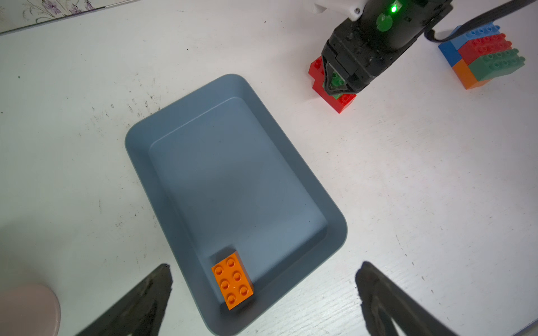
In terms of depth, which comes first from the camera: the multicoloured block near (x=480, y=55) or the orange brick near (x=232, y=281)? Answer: orange brick
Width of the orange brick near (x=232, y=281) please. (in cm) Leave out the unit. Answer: 3.3
